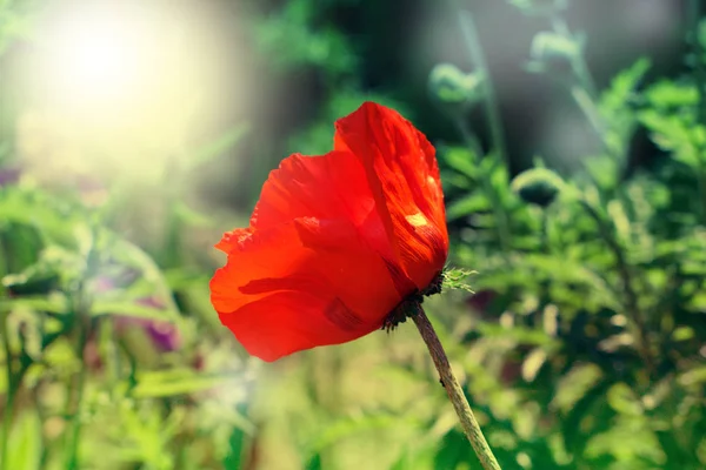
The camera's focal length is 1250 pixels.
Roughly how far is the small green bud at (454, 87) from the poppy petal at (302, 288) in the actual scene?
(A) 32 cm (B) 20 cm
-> (A)
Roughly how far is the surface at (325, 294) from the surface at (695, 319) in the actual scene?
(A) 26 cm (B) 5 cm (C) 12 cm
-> (A)
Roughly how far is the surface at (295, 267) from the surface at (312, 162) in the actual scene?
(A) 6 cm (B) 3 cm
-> (B)
